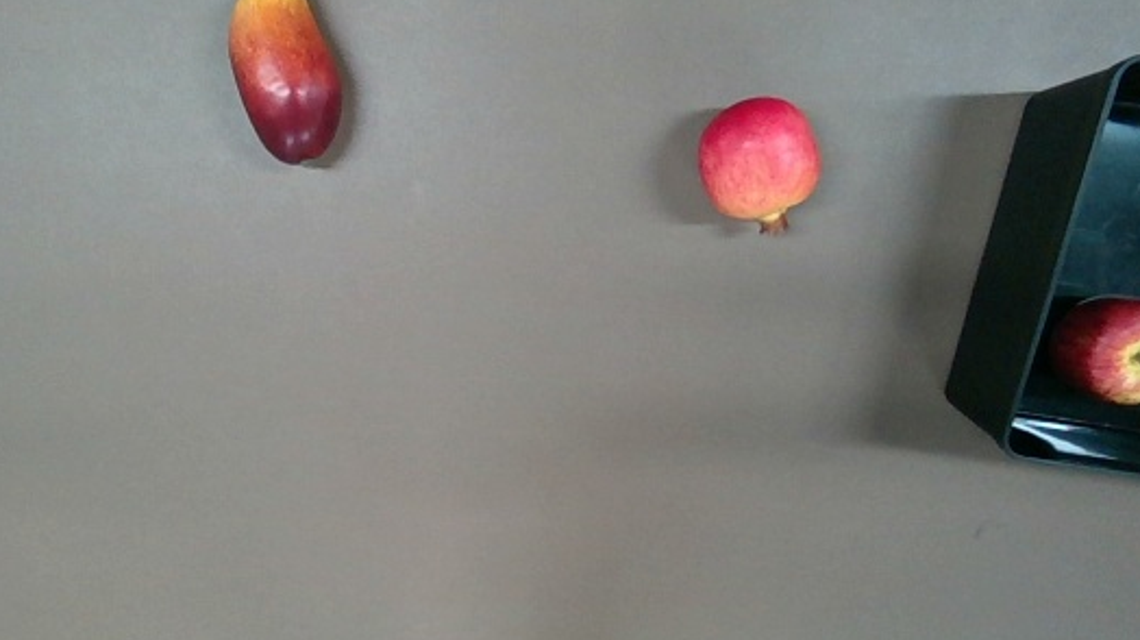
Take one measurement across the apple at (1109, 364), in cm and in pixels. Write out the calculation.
Real size ≈ 6.9 cm
Endpoints: (1109, 297), (1109, 401)
Size in the image = 401 - 297 = 104 px
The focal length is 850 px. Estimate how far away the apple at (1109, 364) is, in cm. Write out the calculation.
Distance = focal length · real size / size in the image = 850 · 6.9 / 104 = 56.4 cm
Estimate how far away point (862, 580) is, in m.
0.66
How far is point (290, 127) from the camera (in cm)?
55.6
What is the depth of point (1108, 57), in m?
0.56
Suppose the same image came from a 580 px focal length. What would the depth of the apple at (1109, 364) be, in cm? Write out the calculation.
Distance = focal length · real size / size in the image = 580 · 6.9 / 104 = 38.5 cm
